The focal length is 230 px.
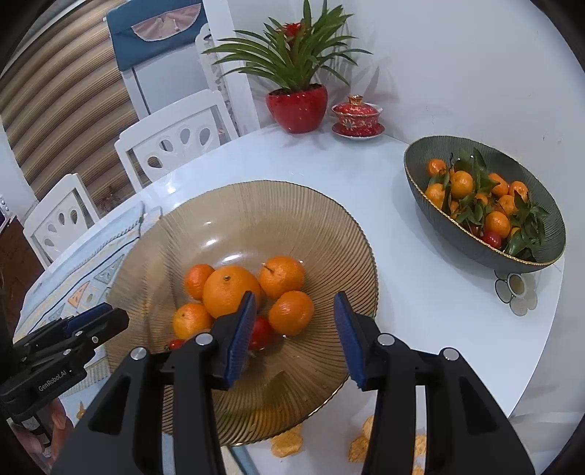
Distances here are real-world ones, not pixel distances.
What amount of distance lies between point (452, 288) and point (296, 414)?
0.674 ft

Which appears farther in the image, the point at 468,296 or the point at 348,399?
the point at 468,296

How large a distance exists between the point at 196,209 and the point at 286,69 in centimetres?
38.4

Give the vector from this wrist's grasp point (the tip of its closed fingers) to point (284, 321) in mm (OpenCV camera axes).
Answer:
(-8, 31, 52)

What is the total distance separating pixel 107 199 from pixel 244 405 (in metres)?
1.986

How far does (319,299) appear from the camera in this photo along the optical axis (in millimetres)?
214

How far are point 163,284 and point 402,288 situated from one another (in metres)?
0.282

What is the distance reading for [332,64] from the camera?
0.459 meters

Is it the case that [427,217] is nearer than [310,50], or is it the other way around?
[427,217]

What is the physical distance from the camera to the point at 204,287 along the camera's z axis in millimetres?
207

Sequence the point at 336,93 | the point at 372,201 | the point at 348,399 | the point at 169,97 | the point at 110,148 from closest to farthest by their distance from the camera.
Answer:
the point at 348,399, the point at 372,201, the point at 336,93, the point at 169,97, the point at 110,148

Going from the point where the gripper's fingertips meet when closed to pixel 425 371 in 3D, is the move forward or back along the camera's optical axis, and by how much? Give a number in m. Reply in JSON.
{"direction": "back", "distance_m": 0.069}

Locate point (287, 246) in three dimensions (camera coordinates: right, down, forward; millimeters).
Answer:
(-6, 6, 258)

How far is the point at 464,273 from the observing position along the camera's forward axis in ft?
0.689

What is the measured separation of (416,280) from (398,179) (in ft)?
0.644

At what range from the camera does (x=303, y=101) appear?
442 mm

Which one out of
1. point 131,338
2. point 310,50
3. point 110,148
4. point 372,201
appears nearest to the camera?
point 131,338

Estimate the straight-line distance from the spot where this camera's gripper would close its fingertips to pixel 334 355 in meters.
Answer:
0.072

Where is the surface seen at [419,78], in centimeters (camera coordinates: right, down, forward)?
(24.5, -31.8, 30.0)

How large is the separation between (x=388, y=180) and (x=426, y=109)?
0.193m

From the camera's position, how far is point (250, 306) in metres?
0.109

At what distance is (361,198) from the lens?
0.327m

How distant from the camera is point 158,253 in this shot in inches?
9.86

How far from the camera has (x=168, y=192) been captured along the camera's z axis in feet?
1.475

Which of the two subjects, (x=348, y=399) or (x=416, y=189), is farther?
(x=416, y=189)

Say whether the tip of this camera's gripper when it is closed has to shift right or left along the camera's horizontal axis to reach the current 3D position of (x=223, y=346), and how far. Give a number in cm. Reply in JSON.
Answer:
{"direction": "left", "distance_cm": 2.7}

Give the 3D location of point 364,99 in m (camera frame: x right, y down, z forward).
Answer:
(0.176, -0.350, 0.457)
